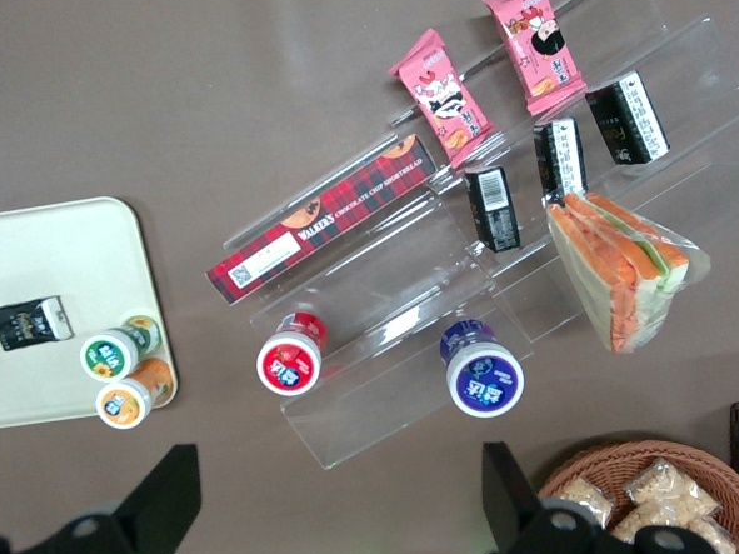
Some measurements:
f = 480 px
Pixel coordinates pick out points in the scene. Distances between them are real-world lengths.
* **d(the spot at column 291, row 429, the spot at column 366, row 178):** 351 mm
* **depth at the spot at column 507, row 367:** 349 mm
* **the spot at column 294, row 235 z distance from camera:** 455 mm
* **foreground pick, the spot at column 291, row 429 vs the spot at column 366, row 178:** The spot at column 366, row 178
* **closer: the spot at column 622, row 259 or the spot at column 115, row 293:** The spot at column 622, row 259
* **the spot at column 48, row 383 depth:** 611 mm
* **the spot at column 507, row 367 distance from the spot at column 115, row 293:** 473 mm
